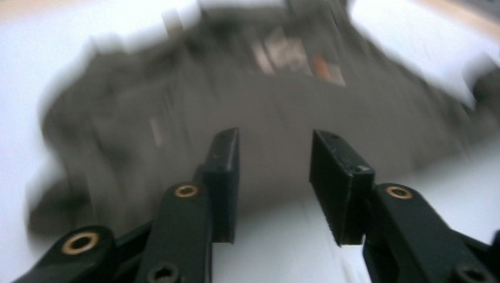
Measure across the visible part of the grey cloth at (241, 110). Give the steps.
Real span ≈ 32.8 cm
Opposite edges: (46, 139), (427, 83)
Span in pixels = √((427 - 46)² + (139 - 83)²) = 385 px
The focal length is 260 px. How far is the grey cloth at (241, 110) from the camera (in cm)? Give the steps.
Depth = focal length · real span / span in pixels = 260 · 32.8 / 385 = 22.2 cm
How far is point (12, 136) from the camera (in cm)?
16.6
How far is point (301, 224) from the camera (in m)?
0.16
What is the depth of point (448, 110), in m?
0.24
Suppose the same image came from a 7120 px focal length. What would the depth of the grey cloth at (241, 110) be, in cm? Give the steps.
Depth = focal length · real span / span in pixels = 7120 · 32.8 / 385 = 606.6 cm
